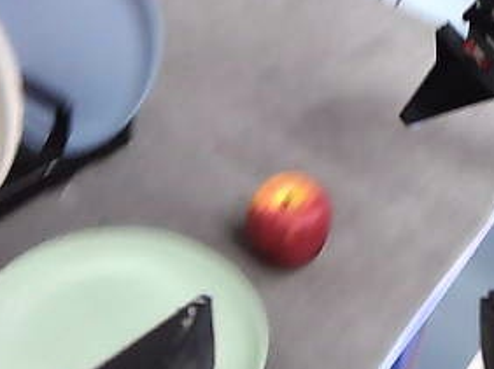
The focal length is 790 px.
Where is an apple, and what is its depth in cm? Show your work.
Location: (288, 219)
Endpoints: (288, 172), (288, 268)
Size in pixels = 268 − 172 = 96 px
True size ≈ 8.1 cm
Depth = focal length × true size / size in pixels = 790 × 8.1 / 96 = 66.7 cm
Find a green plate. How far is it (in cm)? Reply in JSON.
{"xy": [111, 326], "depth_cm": 58.1}
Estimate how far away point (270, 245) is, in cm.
65.2
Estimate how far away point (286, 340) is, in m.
0.614
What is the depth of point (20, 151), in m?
0.681
